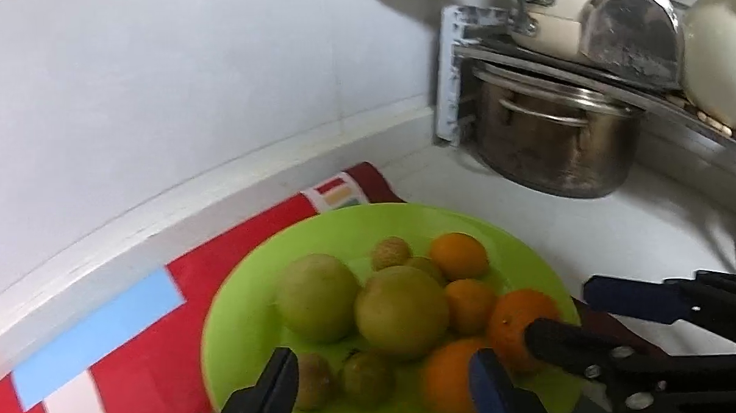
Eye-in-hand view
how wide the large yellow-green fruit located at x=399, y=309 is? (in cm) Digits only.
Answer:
4.6
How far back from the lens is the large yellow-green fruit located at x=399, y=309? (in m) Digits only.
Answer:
0.177
